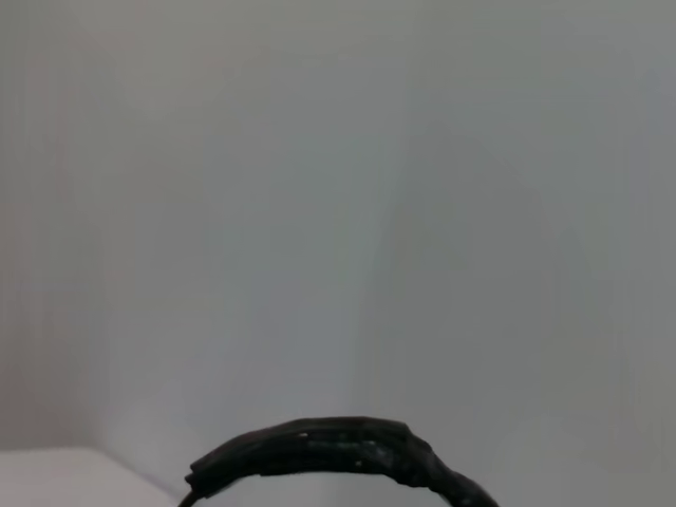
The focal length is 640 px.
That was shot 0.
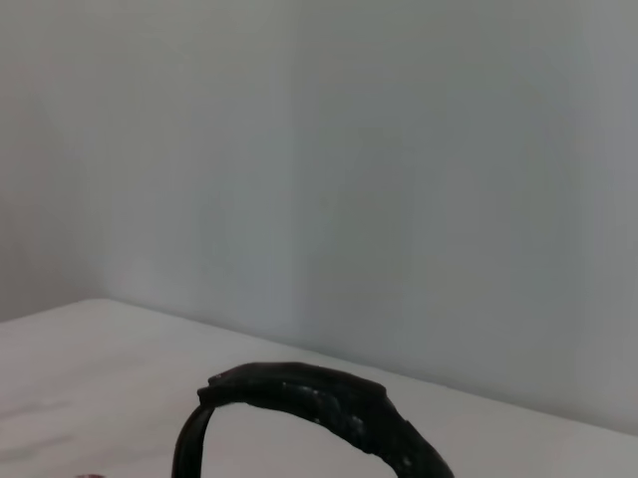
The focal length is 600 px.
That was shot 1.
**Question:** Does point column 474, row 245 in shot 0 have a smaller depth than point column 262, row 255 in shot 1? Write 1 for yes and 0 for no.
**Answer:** 1

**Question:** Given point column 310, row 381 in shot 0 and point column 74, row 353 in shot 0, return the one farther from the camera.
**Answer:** point column 74, row 353 in shot 0

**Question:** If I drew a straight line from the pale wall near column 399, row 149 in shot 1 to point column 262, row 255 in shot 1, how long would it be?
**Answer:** about 21.9 cm

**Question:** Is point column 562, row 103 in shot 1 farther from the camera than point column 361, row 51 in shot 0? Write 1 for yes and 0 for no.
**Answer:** 0

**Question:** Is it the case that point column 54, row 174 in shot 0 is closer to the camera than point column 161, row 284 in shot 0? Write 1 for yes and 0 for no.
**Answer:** 0

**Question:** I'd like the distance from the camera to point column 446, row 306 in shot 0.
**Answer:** about 52.3 cm

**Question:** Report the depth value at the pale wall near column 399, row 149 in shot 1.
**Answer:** about 52.3 cm

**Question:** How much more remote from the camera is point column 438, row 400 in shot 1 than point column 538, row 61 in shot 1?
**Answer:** about 7.3 cm

